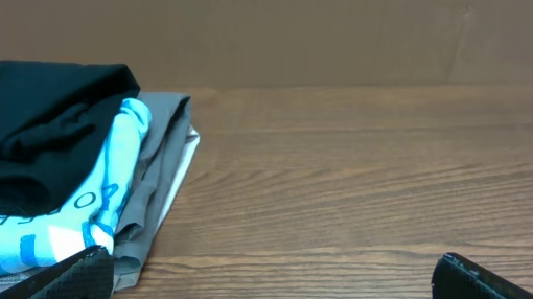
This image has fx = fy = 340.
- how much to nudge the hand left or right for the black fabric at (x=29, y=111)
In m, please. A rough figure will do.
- Best guess: 0.20 meters to the left.
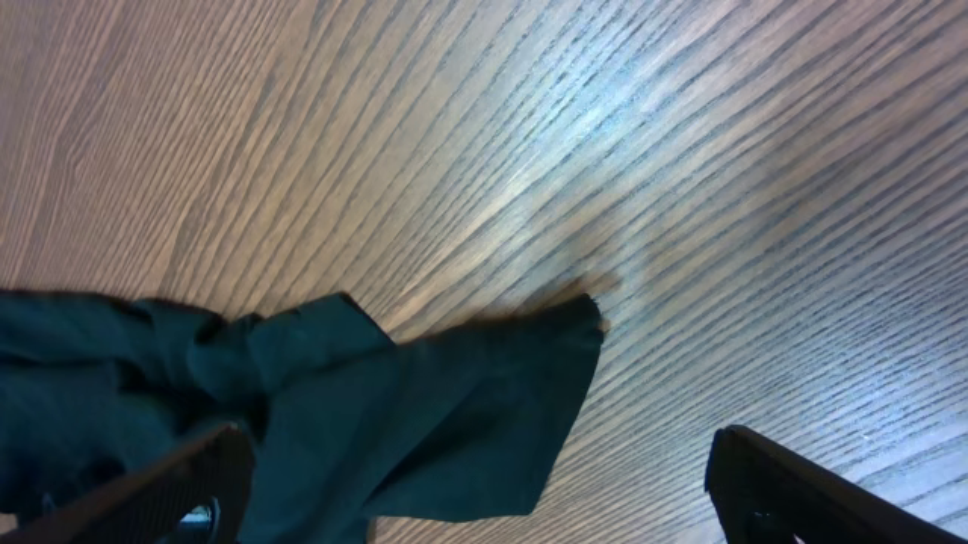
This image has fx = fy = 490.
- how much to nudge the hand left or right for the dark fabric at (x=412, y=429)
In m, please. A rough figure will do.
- Best guess: 0.03 meters to the left.
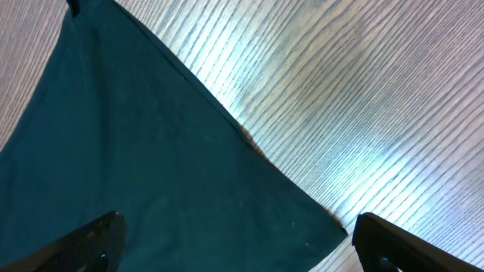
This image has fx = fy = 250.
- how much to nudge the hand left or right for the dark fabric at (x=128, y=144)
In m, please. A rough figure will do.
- Best guess: 0.14 meters to the left.
